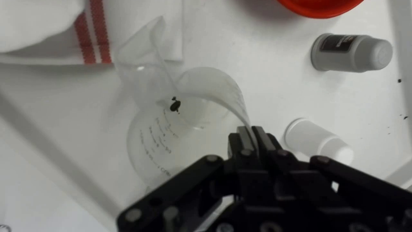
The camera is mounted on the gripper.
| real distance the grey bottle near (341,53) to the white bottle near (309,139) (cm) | 10 |
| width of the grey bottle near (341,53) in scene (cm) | 4 |
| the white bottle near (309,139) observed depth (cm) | 28 |
